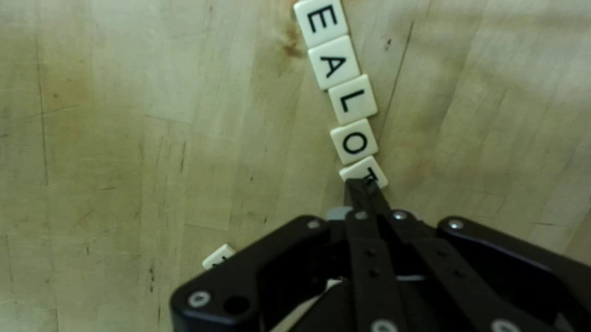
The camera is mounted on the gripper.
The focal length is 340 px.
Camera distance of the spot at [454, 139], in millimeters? 166 mm, roughly.
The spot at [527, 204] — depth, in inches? That's 7.0 in.
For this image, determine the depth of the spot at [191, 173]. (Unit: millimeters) Somewhere near 171 mm.
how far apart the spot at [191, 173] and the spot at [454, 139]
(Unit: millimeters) Looks like 131 mm.
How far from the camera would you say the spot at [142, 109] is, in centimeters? That's 15.9 cm.
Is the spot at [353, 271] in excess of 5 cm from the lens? Yes
